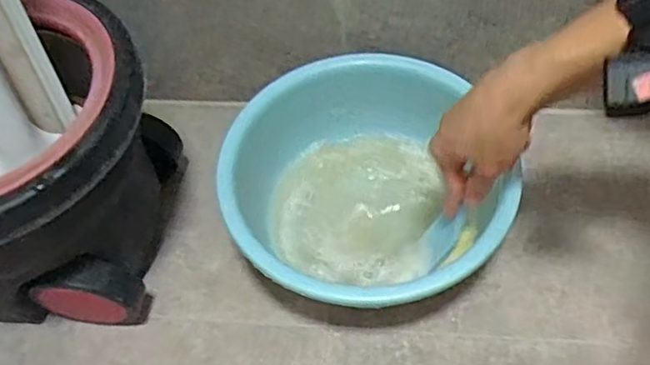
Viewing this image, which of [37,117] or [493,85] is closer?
[493,85]

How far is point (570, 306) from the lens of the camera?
61.9 cm

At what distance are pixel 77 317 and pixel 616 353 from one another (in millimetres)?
517

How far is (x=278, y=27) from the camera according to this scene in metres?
0.669

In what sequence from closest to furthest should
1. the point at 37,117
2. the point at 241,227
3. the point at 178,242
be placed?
the point at 37,117
the point at 241,227
the point at 178,242

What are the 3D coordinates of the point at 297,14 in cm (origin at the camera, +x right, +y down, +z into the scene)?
(-2.8, -17.4, 65.4)

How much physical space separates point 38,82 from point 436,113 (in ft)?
1.273

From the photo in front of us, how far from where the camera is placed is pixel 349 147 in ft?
2.346

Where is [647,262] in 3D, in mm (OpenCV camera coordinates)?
(329, 82, 644)

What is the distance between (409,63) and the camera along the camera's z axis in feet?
2.139

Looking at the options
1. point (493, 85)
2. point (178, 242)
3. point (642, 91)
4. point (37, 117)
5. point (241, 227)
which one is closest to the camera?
point (642, 91)

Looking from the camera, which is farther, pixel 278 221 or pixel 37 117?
pixel 278 221

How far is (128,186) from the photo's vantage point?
0.614m

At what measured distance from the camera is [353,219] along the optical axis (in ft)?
2.221

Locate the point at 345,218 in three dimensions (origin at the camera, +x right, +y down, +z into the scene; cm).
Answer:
(2.2, 3.9, 67.8)

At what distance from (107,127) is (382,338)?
12.68 inches

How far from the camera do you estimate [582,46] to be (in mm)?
390

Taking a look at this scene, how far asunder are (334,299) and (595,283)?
0.286 metres

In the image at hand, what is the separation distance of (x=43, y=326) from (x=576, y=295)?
1.744ft

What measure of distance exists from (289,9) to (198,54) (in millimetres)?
125

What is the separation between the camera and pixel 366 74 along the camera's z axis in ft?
2.146

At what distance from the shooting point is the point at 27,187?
0.449 m

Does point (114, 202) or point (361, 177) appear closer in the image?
point (114, 202)
